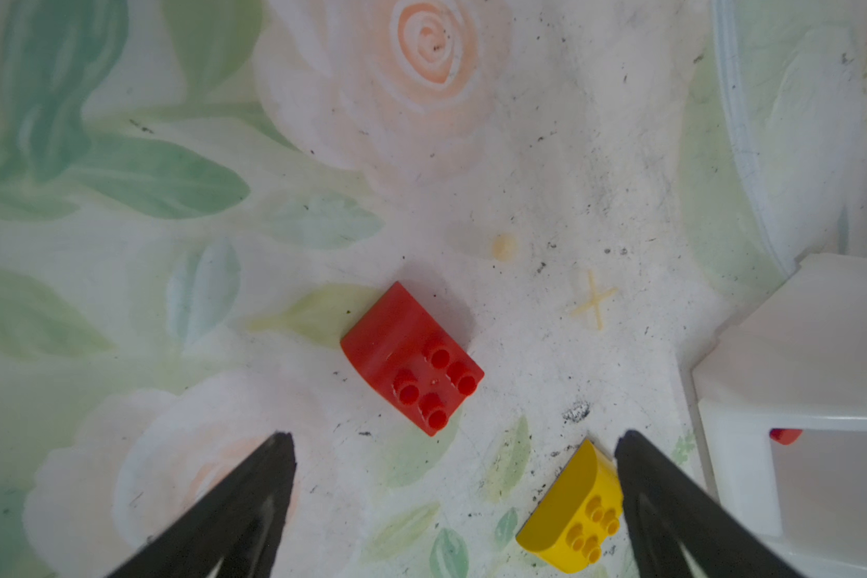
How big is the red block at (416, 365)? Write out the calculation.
True size ~ 5.0 cm
Endpoints: (365, 314), (457, 407)
Size in the image = sqrt((457 - 365)**2 + (407 - 314)**2) = 131 px
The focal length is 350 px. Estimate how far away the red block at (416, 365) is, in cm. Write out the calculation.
Distance from the camera = focal length * true size / size in the image = 350 * 5.0 / 131 = 13.4 cm
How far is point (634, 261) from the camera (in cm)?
19.2
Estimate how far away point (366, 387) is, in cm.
14.5
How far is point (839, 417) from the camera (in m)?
0.162
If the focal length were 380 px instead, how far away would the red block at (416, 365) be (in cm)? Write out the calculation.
Distance from the camera = focal length * true size / size in the image = 380 * 5.0 / 131 = 14.5 cm
